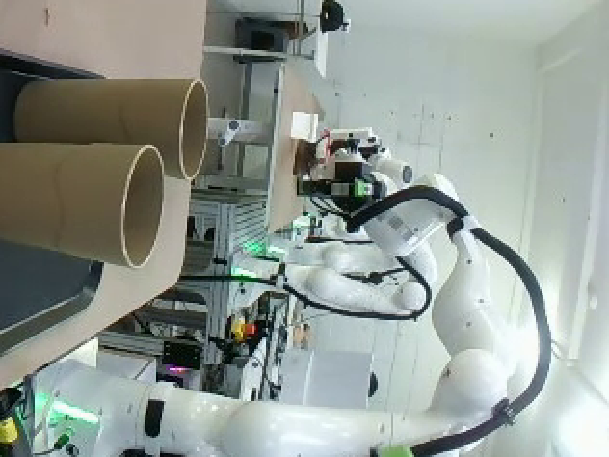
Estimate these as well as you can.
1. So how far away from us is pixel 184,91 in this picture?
548 mm
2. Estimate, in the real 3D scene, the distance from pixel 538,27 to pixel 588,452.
2758 mm
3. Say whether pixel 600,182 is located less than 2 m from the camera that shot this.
No
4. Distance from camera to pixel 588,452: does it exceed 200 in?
No
